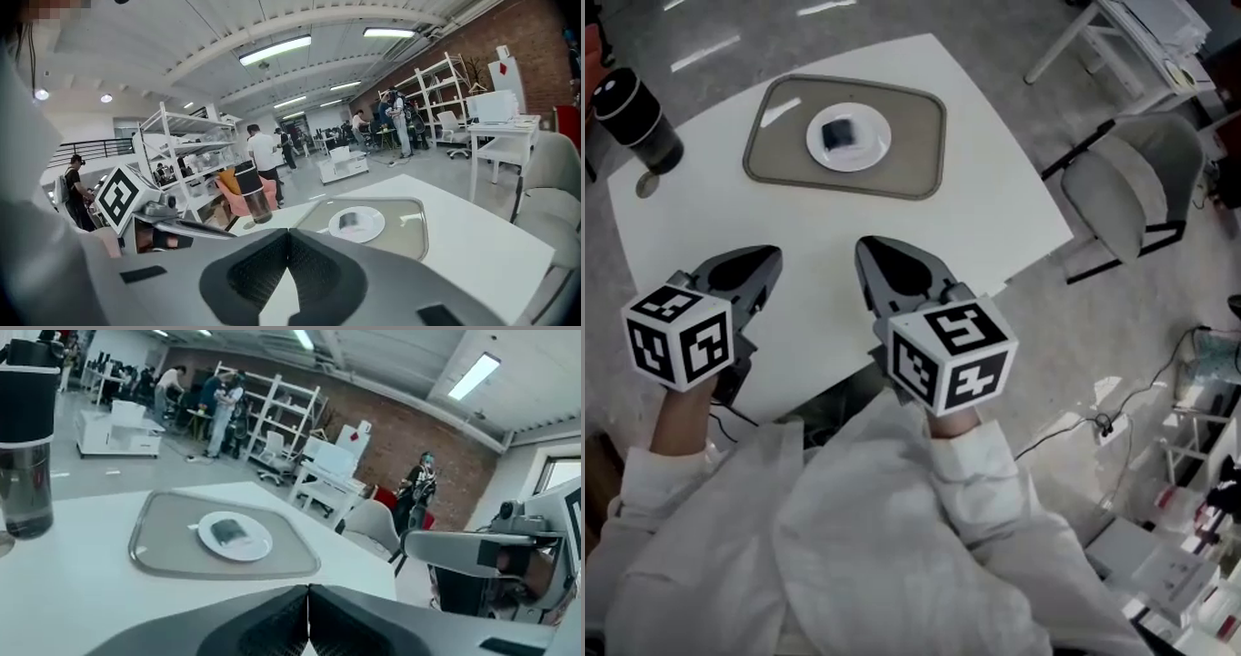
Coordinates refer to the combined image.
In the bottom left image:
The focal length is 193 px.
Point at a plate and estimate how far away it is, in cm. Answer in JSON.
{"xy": [260, 546], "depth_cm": 38.6}
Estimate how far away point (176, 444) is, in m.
3.04
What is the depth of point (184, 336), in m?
4.06
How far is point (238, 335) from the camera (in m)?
3.97
